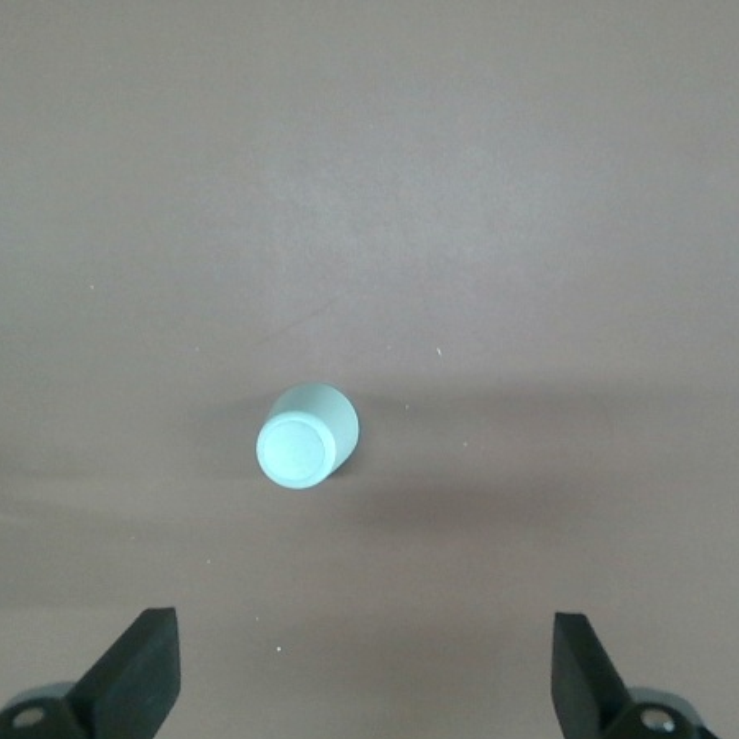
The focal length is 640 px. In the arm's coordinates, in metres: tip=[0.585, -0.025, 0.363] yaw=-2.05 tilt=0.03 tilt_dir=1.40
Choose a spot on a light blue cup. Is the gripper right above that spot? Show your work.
Light blue cup: at (309, 434)
Going straight down, the gripper lands at: (408, 414)
Error right in the picture ≈ -0.067 m
Error up in the picture ≈ 0.000 m
Picture right, in the arm's axes = (cos(yaw), sin(yaw)) = (cos(-2.05), sin(-2.05)) = (-0.461, -0.887)
Picture up, in the arm's axes = (-sin(yaw), cos(yaw)) = (0.887, -0.461)
Move = error right · picture right + error up · picture up = -0.067 · (-0.461, -0.887) + 0.000 · (0.887, -0.461) = (0.031, 0.059) m
Target = tip + move = (0.585, -0.025) + (0.031, 0.059) = (0.616, 0.034) m
Distance to move = √(0.031² + 0.059²) = 0.067 m
Lined up (within 0.02 m)? 0.067 ≥ 0.02, so no
